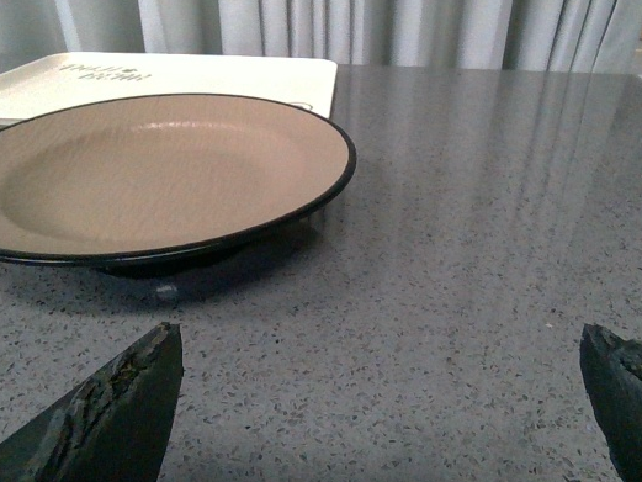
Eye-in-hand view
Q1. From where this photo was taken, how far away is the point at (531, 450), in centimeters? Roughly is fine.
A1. roughly 17cm

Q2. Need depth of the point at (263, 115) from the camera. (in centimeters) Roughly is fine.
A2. roughly 35cm

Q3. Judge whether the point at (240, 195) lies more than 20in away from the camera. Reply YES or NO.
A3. NO

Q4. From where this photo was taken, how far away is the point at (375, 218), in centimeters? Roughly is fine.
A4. roughly 32cm

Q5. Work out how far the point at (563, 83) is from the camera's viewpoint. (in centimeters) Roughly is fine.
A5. roughly 63cm

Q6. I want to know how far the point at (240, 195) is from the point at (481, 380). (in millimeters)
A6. roughly 166mm

